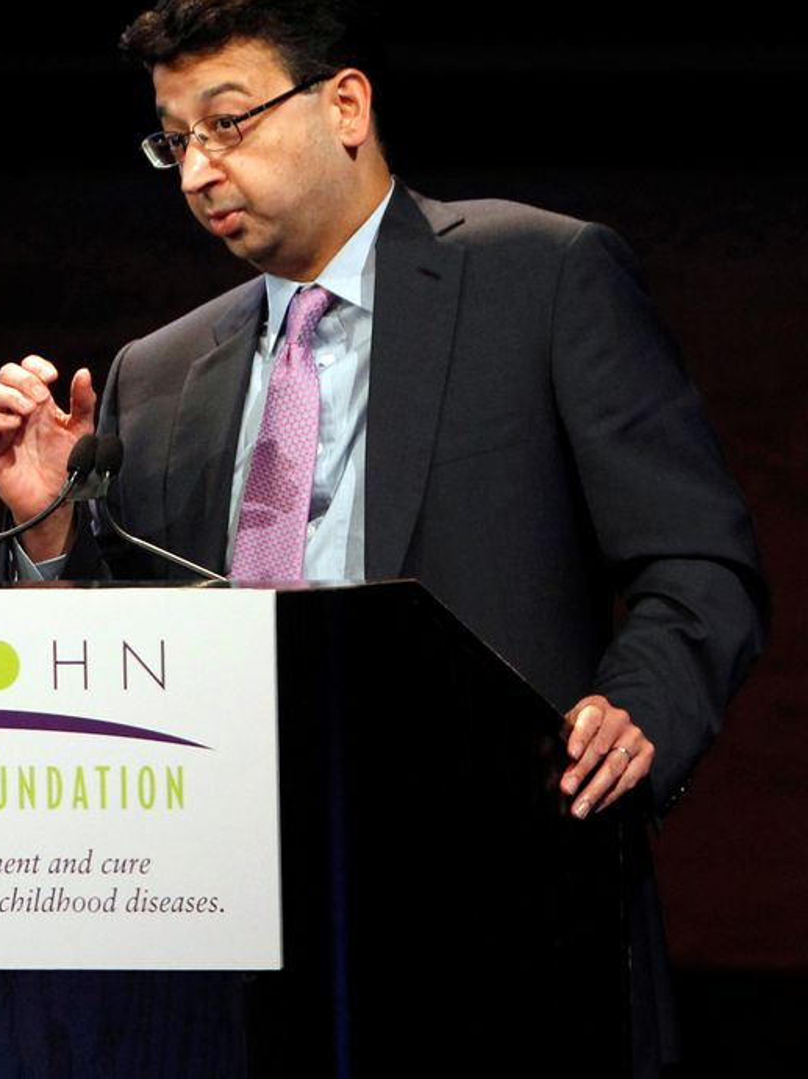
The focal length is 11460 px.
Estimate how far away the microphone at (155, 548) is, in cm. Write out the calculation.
Opposite edges: (104, 436), (225, 585)
Real size across the line of sight: about 15.1 cm
Size in the image = sqrt((225 - 104)^2 + (585 - 436)^2) = 192 px
Depth = focal length * real size / size in the image = 11460 * 15.1 / 192 = 901.3 cm
